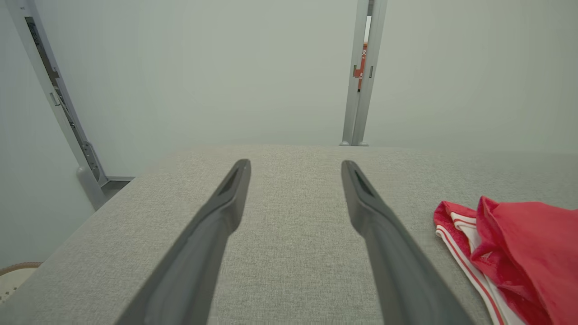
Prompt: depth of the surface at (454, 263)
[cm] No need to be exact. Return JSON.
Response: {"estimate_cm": 22}

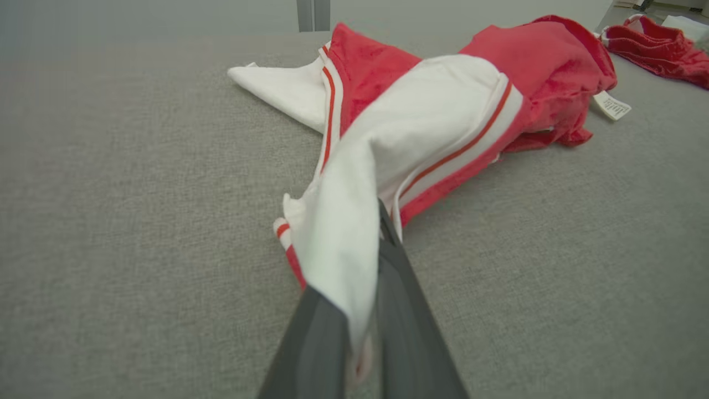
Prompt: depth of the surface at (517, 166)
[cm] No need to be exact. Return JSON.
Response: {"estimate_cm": 19}

